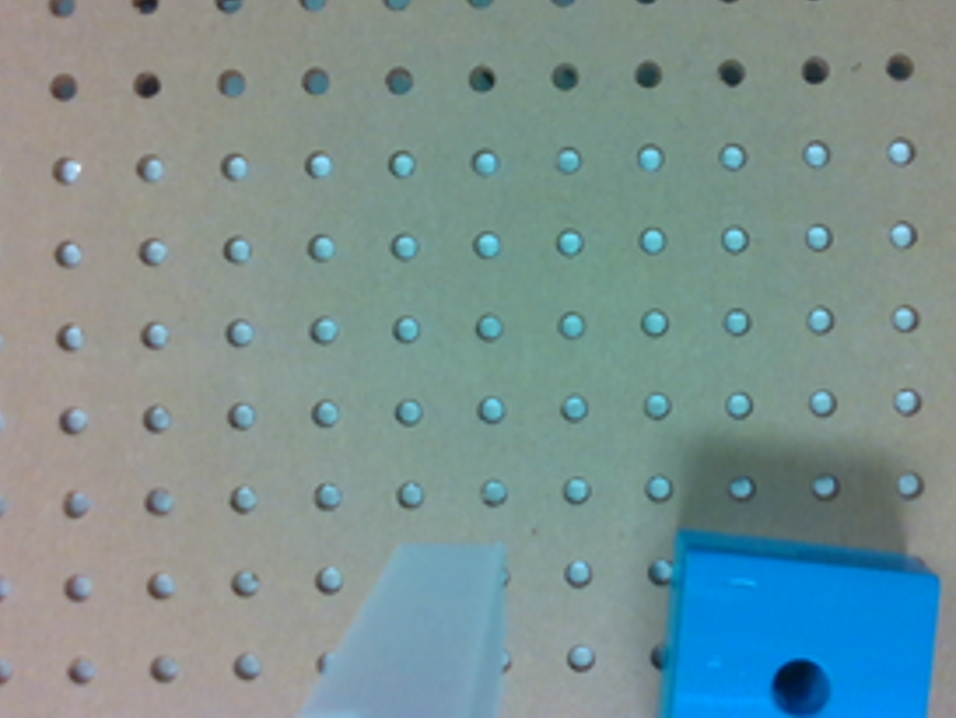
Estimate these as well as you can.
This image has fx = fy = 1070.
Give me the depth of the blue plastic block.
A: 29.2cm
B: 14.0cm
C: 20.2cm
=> A
